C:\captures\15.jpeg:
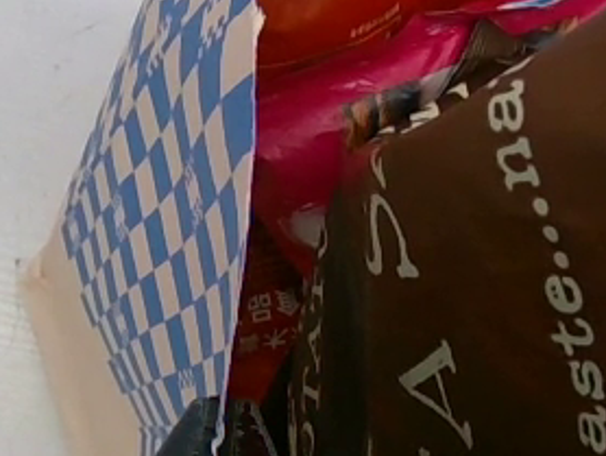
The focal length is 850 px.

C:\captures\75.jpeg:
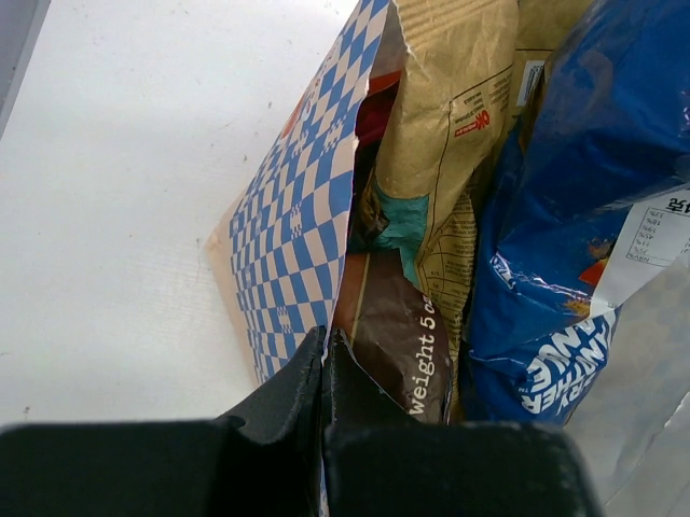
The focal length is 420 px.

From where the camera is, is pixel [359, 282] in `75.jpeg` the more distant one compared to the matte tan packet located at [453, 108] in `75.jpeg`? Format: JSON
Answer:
{"result": true}
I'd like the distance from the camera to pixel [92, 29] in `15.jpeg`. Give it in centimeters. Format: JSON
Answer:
{"result_cm": 39.8}
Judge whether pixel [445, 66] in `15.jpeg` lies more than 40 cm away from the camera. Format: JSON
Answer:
{"result": false}
